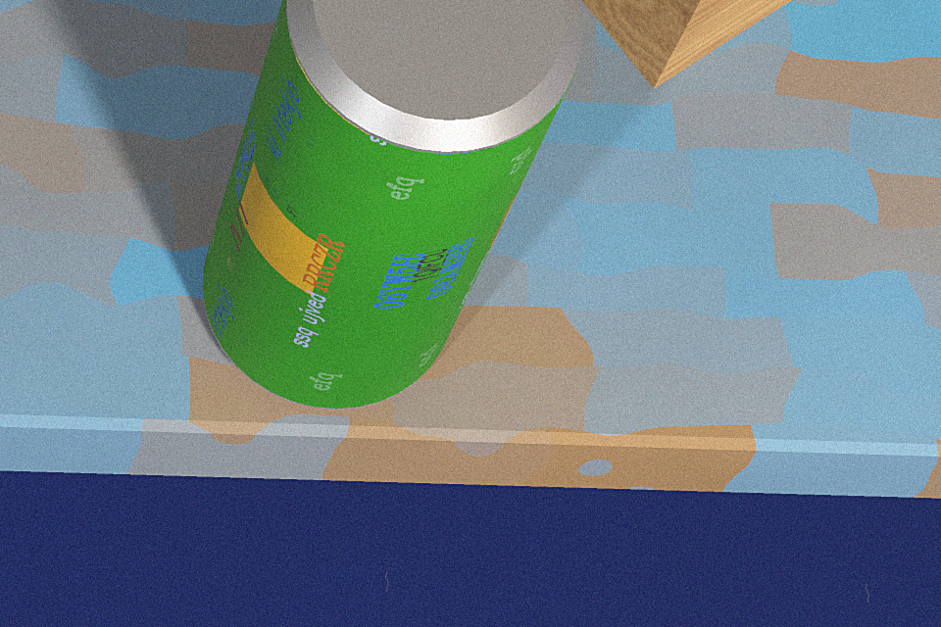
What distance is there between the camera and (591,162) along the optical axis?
2.508 feet

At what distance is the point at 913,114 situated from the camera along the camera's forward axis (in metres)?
0.78

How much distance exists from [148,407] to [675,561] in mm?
907

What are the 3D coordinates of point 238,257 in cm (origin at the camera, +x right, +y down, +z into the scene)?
(-4.5, -1.1, 69.1)

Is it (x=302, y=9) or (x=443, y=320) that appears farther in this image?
(x=443, y=320)

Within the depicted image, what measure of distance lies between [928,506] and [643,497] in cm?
13.6

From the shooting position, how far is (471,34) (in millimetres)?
618

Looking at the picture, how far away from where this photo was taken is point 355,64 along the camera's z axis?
2.006ft

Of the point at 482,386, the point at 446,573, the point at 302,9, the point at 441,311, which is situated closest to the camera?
the point at 302,9

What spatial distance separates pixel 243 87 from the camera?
0.76m

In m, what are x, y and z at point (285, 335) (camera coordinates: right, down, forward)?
(-0.036, 0.004, 0.698)

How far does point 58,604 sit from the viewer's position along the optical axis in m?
1.55

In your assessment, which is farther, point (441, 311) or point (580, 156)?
point (580, 156)

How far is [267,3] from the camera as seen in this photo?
30.10 inches

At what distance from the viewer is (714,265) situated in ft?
2.50

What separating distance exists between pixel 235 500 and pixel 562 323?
2.783ft
